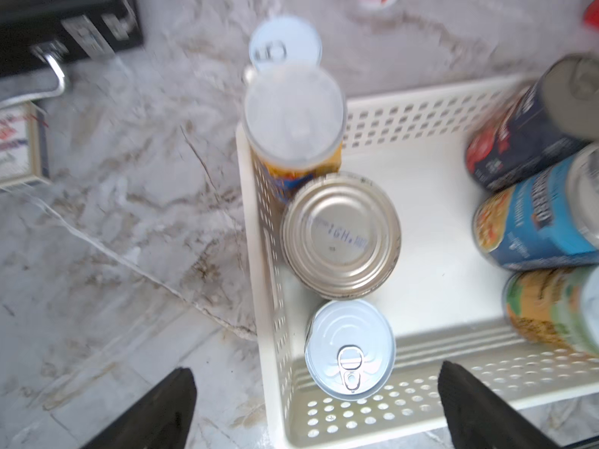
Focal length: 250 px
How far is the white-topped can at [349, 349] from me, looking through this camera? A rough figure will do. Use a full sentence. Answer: The white-topped can at [349, 349] appears at a camera distance of 8 in.
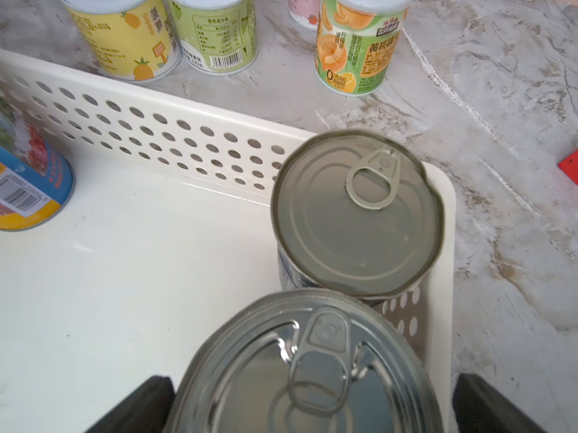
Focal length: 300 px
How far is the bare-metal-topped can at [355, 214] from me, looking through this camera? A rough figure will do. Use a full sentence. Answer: The bare-metal-topped can at [355, 214] appears at a camera distance of 5 in.
